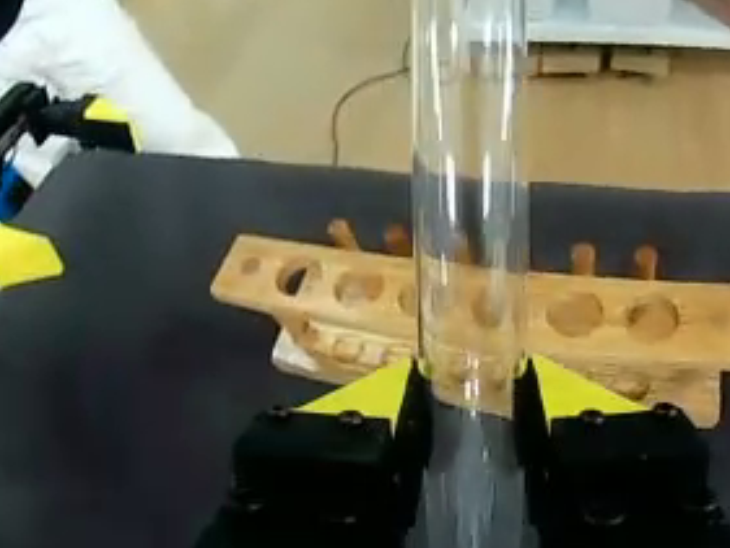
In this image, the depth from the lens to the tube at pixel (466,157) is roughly 9.9 cm.
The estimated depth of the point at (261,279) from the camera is 25.6 cm.
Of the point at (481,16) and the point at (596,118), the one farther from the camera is the point at (596,118).
